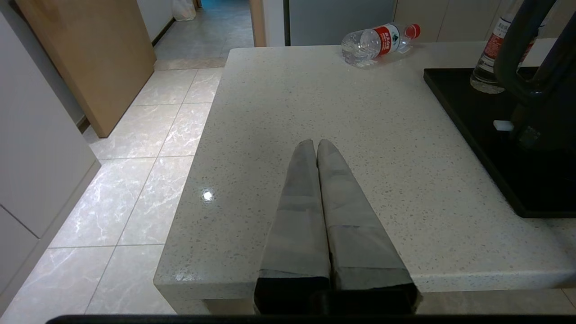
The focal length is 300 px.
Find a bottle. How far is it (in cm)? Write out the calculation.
Location: (369, 43)
Opposite edges: (377, 27), (384, 54)
Span in pixels = sqrt((384 - 377)^2 + (54 - 27)^2) = 28 px
Real span ≈ 6.0 cm
Distance = focal length * real span / span in pixels = 300 * 6.0 / 28 = 64.3 cm
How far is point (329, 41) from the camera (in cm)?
164.3
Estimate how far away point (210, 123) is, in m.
0.502
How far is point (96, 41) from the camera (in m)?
1.962
